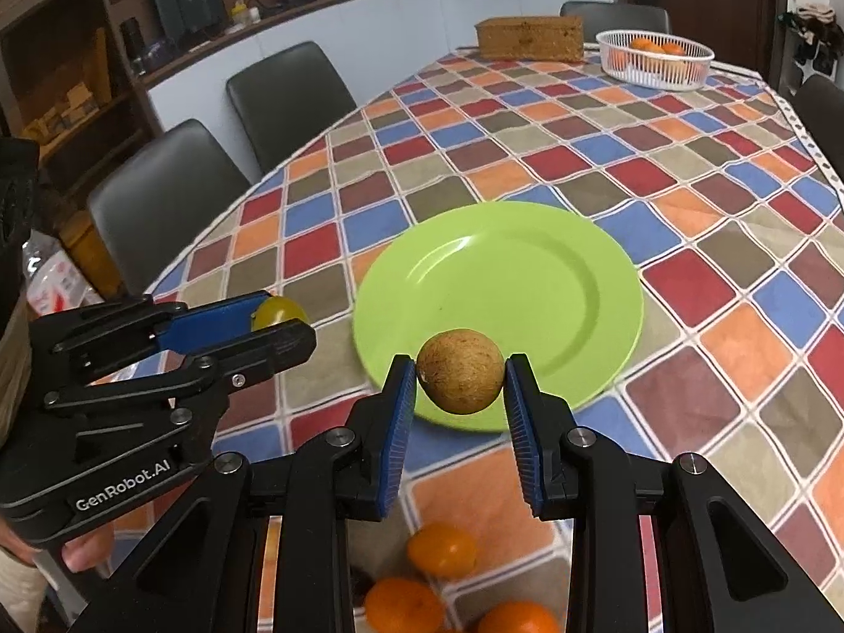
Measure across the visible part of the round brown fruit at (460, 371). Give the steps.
Physical size ~ 2.8 cm
Edge pixels: (460, 328), (460, 415)
Size in the image = 415 - 328 = 87 px
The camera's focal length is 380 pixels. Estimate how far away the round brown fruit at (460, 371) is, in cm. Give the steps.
Depth = focal length * physical size / size in the image = 380 * 2.8 / 87 = 12.2 cm
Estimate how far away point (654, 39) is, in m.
0.715
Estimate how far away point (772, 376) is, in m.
0.203
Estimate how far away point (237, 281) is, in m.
0.374
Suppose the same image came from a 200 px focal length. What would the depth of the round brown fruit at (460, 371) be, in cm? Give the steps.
Depth = focal length * physical size / size in the image = 200 * 2.8 / 87 = 6.4 cm
